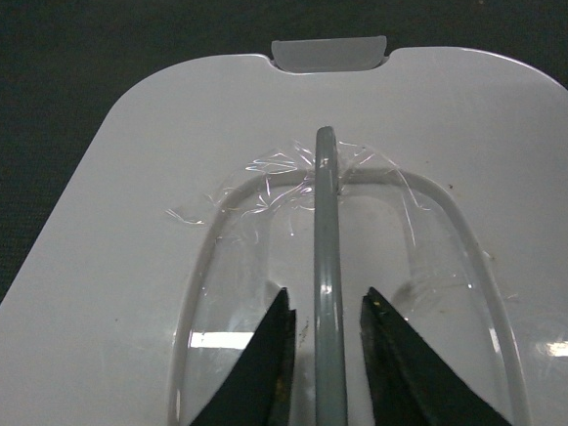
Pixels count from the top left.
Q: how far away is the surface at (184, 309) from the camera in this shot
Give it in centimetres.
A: Maybe 12.2 cm.
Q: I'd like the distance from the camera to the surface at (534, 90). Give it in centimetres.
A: Estimated at 17.3 cm.
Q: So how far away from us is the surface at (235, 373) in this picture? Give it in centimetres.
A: It's 7.0 cm away.
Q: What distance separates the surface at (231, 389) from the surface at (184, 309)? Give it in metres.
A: Straight line: 0.060 m.
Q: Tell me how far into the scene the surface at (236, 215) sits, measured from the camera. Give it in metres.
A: 0.145 m, roughly.
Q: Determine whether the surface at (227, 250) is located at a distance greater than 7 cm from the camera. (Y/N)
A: Y
